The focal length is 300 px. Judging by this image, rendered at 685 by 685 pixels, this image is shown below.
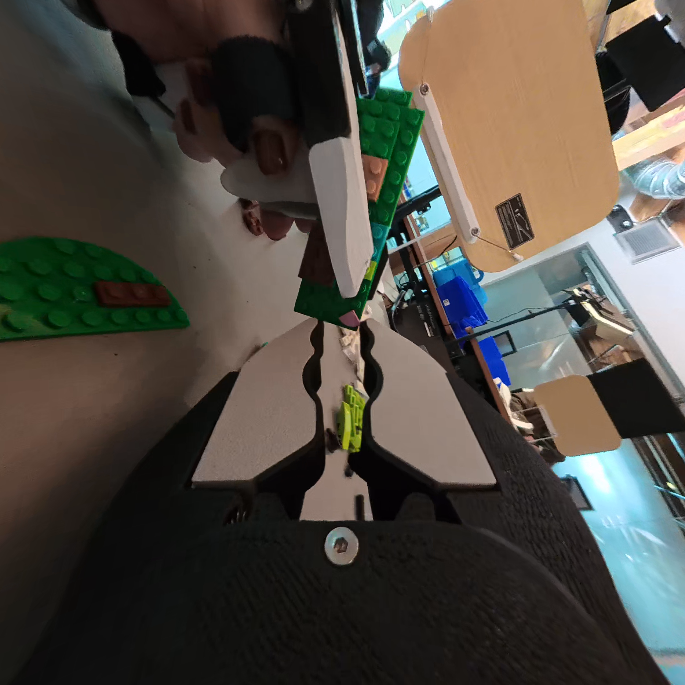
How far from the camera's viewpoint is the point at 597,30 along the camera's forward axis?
303.7 cm

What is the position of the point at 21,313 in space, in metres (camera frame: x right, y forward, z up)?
(-0.084, 0.077, 0.007)

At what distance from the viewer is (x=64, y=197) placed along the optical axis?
102mm

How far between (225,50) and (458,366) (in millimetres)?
1763

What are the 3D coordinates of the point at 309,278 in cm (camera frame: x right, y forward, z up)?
(-1.5, 13.2, 2.8)

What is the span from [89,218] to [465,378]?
171.7 centimetres

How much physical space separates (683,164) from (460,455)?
346.6 centimetres

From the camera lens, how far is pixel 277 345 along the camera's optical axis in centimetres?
10.8

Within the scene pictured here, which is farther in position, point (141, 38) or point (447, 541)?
point (141, 38)

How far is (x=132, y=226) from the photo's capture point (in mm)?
122

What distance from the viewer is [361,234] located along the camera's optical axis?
0.114 m

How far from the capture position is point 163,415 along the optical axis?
0.346 feet

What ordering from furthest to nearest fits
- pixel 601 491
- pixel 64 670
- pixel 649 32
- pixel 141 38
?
pixel 601 491 > pixel 649 32 > pixel 141 38 > pixel 64 670

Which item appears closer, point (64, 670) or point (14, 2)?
point (64, 670)

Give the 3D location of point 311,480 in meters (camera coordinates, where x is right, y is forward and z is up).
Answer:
(-0.008, 0.075, -0.035)

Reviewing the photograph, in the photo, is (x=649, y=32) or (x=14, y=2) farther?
(x=649, y=32)

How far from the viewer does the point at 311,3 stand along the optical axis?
0.086 m

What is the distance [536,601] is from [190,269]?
0.522 feet

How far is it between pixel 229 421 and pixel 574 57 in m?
0.591

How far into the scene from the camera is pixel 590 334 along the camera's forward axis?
3.272 m

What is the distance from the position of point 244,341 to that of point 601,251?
439.6 cm

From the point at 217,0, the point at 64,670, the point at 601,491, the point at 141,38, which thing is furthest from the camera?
the point at 601,491

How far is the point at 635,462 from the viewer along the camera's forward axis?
2851 millimetres
